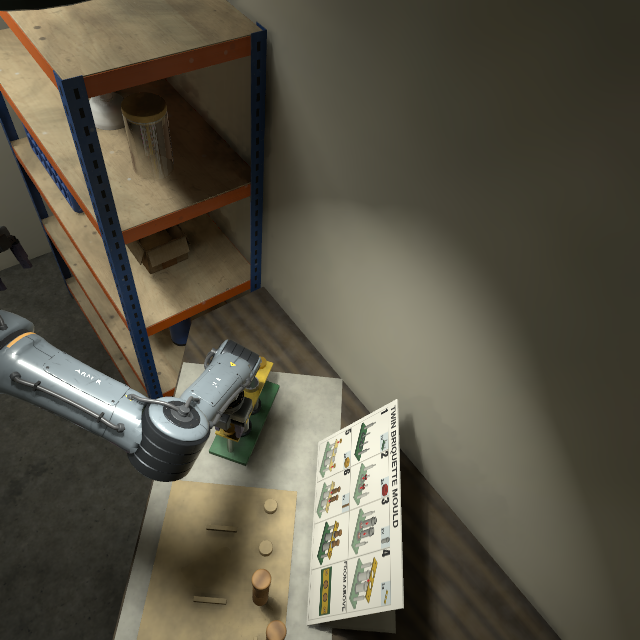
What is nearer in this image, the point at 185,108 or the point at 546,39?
the point at 546,39

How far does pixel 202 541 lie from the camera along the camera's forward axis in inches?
49.79

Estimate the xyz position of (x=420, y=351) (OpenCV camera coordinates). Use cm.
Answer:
(21.4, 6.7, 119.4)

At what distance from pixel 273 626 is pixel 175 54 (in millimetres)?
1077

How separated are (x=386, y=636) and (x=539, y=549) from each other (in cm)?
37.3

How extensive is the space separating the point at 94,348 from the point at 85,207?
1326 millimetres

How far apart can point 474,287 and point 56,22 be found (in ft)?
3.075

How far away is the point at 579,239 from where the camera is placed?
757 mm

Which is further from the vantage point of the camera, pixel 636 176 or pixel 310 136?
pixel 310 136

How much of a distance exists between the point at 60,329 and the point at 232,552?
168.2cm

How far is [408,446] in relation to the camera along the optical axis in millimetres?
1430

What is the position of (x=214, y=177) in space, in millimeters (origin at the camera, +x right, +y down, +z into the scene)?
(-267, -361, 1419)

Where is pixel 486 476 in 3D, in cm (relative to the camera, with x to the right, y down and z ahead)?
(35.6, 33.4, 119.6)

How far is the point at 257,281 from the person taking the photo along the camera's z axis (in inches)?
68.60

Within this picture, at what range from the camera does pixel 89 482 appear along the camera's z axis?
7.016ft

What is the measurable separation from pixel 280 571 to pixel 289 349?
600 millimetres

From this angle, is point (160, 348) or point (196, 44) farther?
point (160, 348)

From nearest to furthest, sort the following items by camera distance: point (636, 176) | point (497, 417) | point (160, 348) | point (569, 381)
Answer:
point (636, 176)
point (569, 381)
point (497, 417)
point (160, 348)

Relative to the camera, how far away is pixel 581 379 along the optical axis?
2.829ft

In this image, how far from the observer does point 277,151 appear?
4.330 feet

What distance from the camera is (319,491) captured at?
4.419 feet

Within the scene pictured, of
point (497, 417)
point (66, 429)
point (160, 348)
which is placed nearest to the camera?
point (497, 417)

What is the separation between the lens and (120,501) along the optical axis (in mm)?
2108
